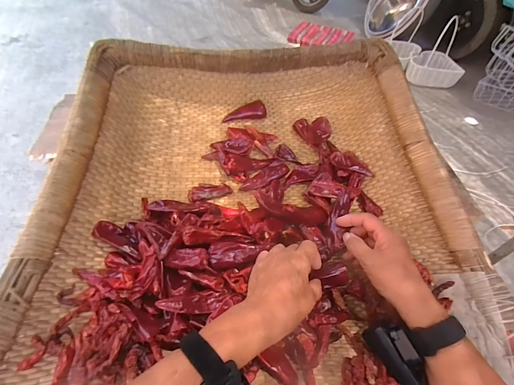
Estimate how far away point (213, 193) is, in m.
0.497
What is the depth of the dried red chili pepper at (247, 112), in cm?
59.9
